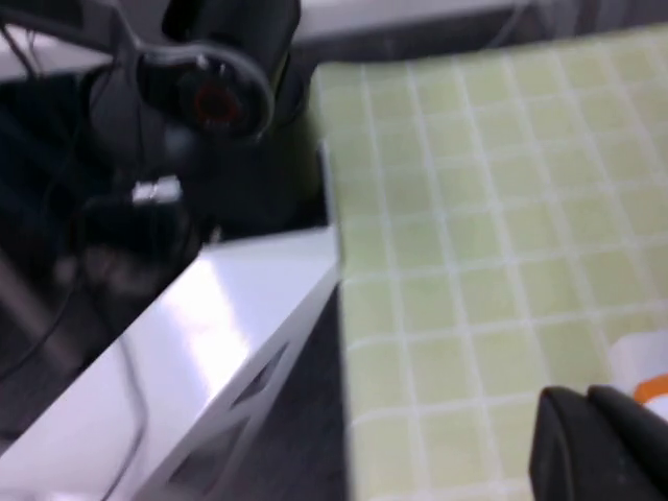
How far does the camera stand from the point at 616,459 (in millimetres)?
86

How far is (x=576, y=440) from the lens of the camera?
9.2 centimetres

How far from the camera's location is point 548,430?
10.5 centimetres

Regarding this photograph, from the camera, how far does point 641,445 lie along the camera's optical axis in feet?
0.300

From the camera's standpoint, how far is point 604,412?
0.101 metres

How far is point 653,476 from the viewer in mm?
86

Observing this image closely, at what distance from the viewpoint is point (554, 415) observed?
10.3cm

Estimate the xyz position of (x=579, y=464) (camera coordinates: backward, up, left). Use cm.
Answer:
(-8.5, -2.8, -3.4)

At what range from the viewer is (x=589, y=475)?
0.083m

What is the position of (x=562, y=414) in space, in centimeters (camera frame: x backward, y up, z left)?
(-10.1, -2.5, -3.7)

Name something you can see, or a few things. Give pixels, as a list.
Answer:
- white bar (230, 324)
